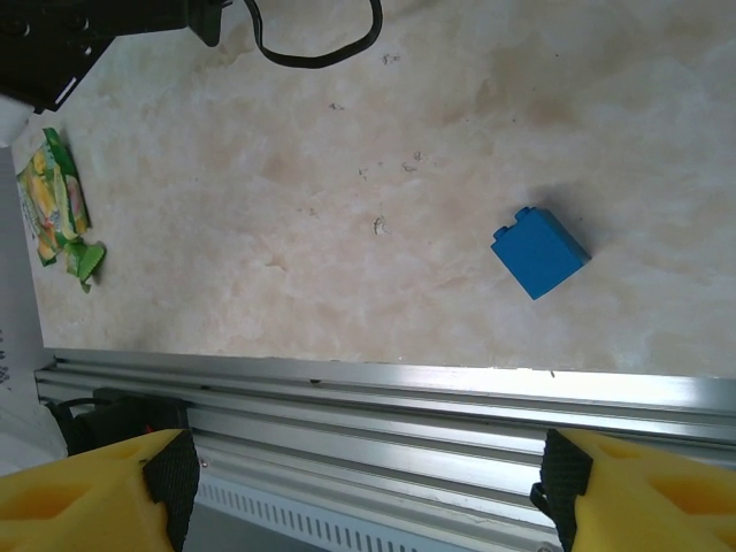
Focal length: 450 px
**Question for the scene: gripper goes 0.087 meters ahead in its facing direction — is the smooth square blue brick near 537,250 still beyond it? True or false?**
True.

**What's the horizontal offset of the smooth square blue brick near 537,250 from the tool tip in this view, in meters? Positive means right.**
+0.089

